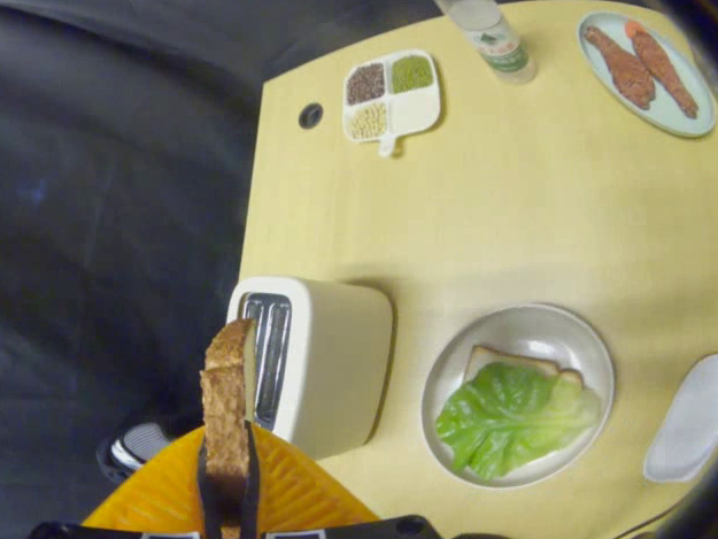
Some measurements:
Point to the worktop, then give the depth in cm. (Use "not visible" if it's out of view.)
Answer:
(524, 225), 39.0 cm
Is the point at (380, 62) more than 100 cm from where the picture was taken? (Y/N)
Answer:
N
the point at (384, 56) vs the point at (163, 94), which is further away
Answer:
point at (163, 94)
